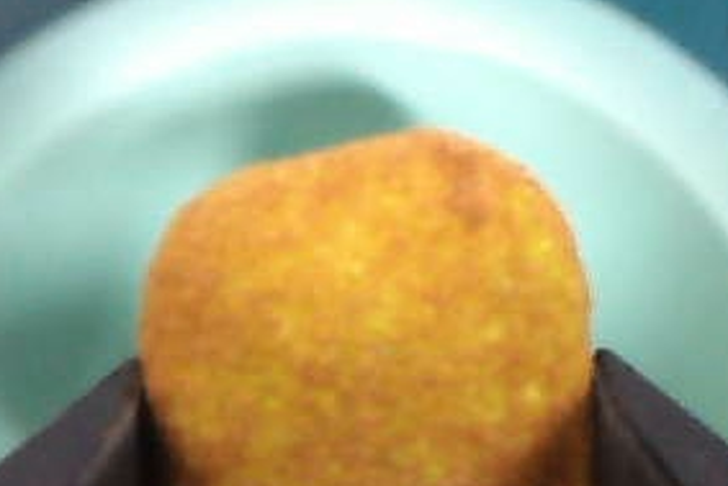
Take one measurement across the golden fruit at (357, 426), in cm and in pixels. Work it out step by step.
Actual size: about 4.1 cm
Edge pixels: (155, 426), (592, 426)
Apparent size = 592 - 155 = 437 px
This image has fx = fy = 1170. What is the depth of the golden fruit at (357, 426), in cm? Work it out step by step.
Depth = focal length * actual size / apparent size = 1170 * 4.1 / 437 = 11.0 cm
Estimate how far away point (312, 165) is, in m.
0.12
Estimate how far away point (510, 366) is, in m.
0.10
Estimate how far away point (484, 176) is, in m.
0.11
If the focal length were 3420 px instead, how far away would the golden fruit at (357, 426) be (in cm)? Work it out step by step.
Depth = focal length * actual size / apparent size = 3420 * 4.1 / 437 = 32.1 cm
